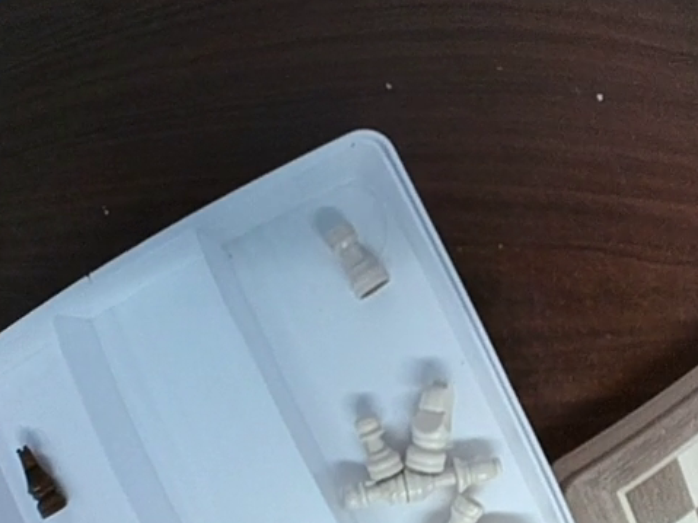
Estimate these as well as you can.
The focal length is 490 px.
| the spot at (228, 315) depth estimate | 21.8 centimetres |
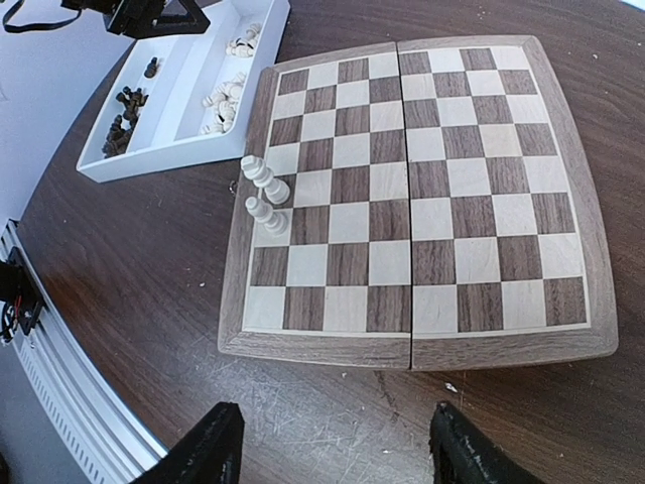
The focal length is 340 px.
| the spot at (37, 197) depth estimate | 47.5 centimetres |
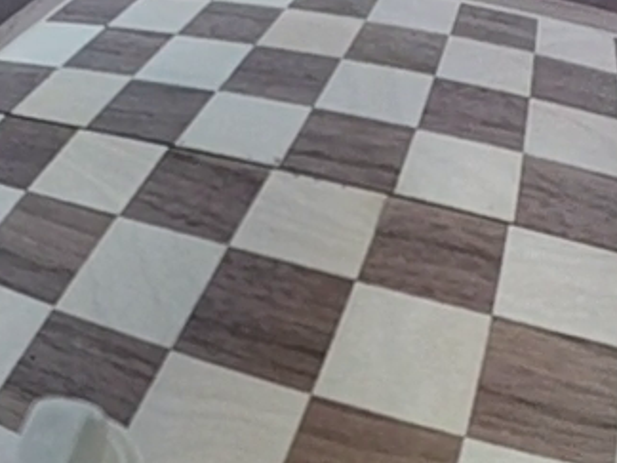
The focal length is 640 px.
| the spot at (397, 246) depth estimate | 14.7 centimetres |
